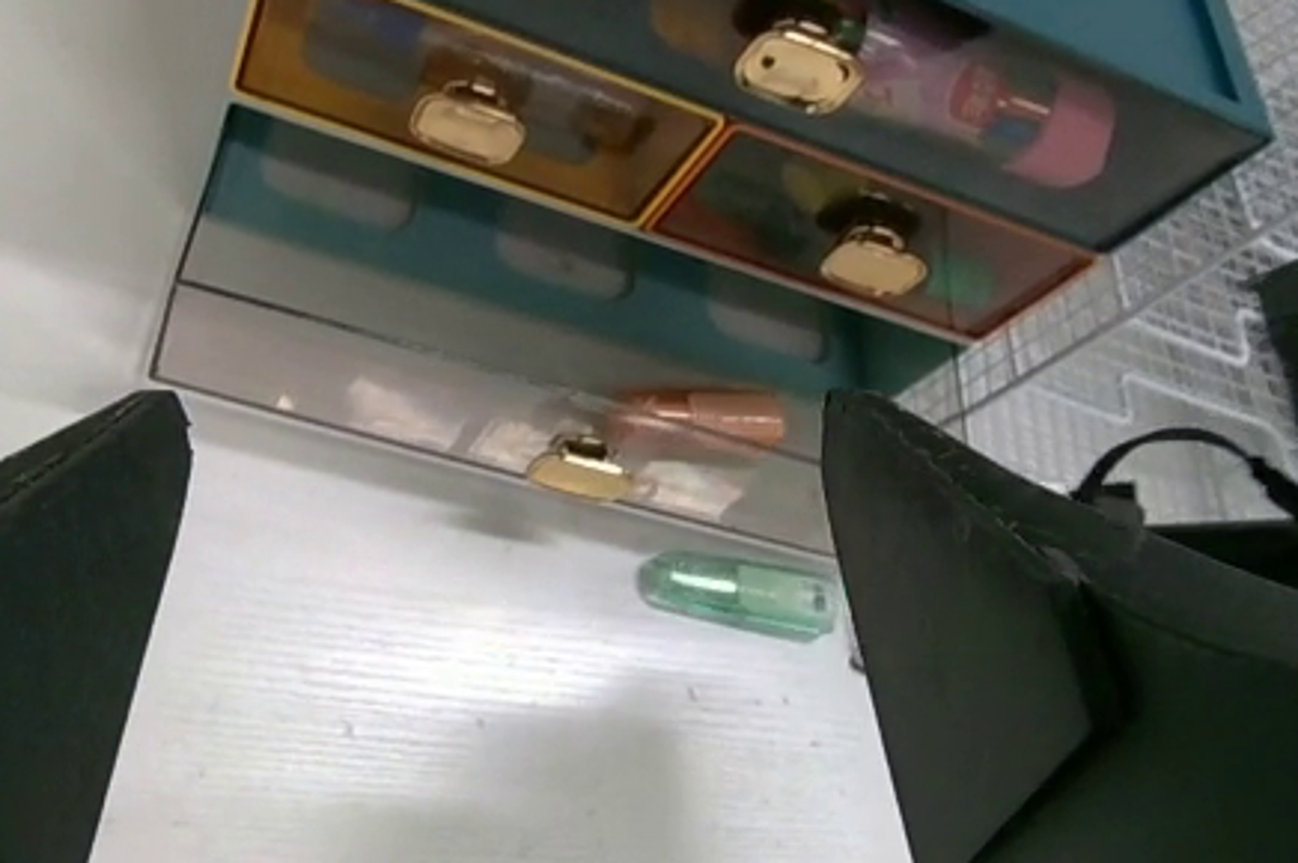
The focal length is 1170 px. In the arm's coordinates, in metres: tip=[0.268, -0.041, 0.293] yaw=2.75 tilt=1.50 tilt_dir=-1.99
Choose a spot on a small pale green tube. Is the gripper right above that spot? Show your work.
Small pale green tube: pixel (748, 596)
Going straight down, the gripper lands at: (183, 817)
Error right in the picture ≈ 0.210 m
Error up in the picture ≈ 0.096 m
Picture right, in the arm's axes = (cos(yaw), sin(yaw)) = (cos(2.75), sin(2.75)) = (-0.924, 0.382)
Picture up, in the arm's axes = (-sin(yaw), cos(yaw)) = (-0.382, -0.924)
Move = error right · picture right + error up · picture up = 0.210 · (-0.924, 0.382) + 0.096 · (-0.382, -0.924) = (-0.231, -0.008) m
Goal = tip + move = (0.268, -0.041) + (-0.231, -0.008) = (0.037, -0.049) m
Distance to move = √((-0.231)² + (-0.008)²) = 0.231 m
Lined up (within 0.02 m)? 0.231 ≥ 0.02, so no
